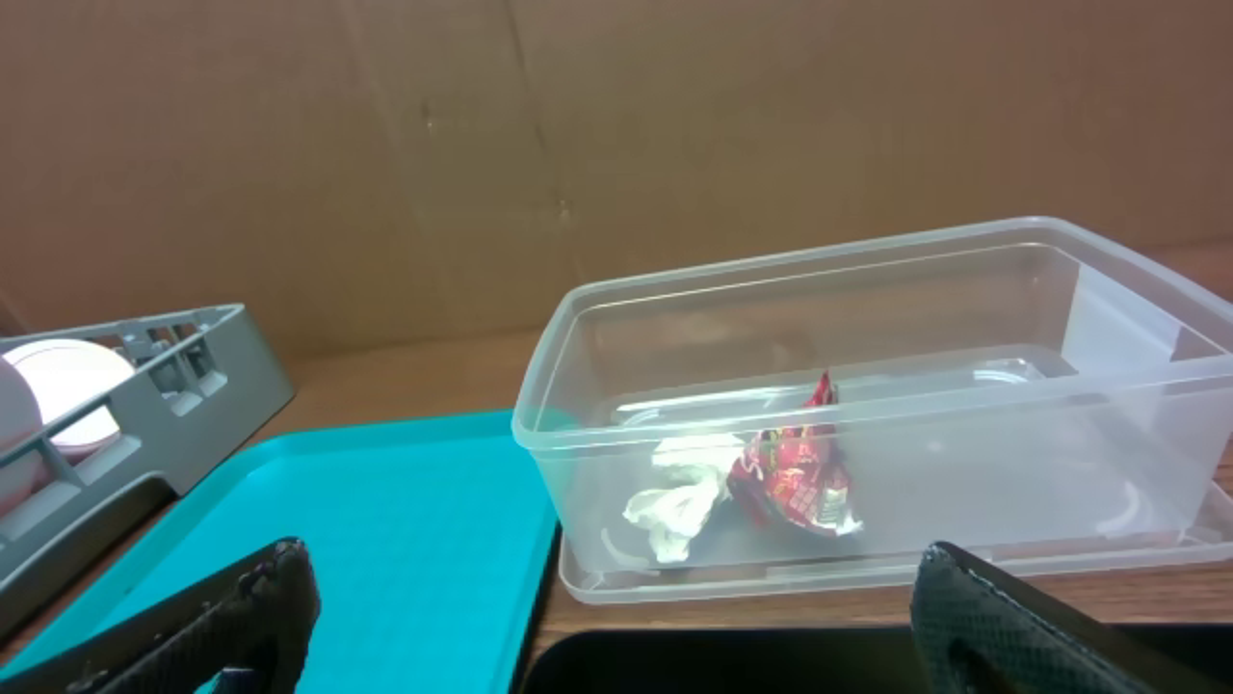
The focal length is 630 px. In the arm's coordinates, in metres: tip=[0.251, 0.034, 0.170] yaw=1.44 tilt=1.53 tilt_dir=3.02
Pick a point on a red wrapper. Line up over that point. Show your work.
Red wrapper: at (790, 480)
Spot straight below the gripper: below the picture
Offset right in the picture ≈ 0.056 m
Offset up in the picture ≈ 0.155 m
Picture right, in the arm's axes = (cos(yaw), sin(yaw)) = (cos(1.44), sin(1.44)) = (0.130, 0.991)
Picture up, in the arm's axes = (-sin(yaw), cos(yaw)) = (-0.991, 0.130)
Move = offset right × picture right + offset up × picture up = 0.056 × (0.130, 0.991) + 0.155 × (-0.991, 0.130) = (-0.146, 0.076) m
Goal = tip + move = (0.251, 0.034) + (-0.146, 0.076) = (0.105, 0.110) m
Distance to move = √((-0.146)² + 0.076²) = 0.165 m
Lined up before the move (within 0.02 m)? 0.165 ≥ 0.02, so no
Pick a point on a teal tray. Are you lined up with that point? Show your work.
Teal tray: at (413, 502)
Spot straight below the gripper: below the picture
Offset right in the picture ≈ -0.179 m
Offset up in the picture ≈ 0.264 m
Picture right, in the arm's axes = (cos(yaw), sin(yaw)) = (cos(1.44), sin(1.44)) = (0.130, 0.991)
Picture up, in the arm's axes = (-sin(yaw), cos(yaw)) = (-0.991, 0.130)
Move = offset right × picture right + offset up × picture up = -0.179 × (0.130, 0.991) + 0.264 × (-0.991, 0.130) = (-0.285, -0.143) m
Goal = tip + move = (0.251, 0.034) + (-0.285, -0.143) = (-0.034, -0.109) m
Distance to move = √((-0.285)² + (-0.143)²) = 0.319 m
Lined up (within 0.02 m)? 0.319 ≥ 0.02, so no
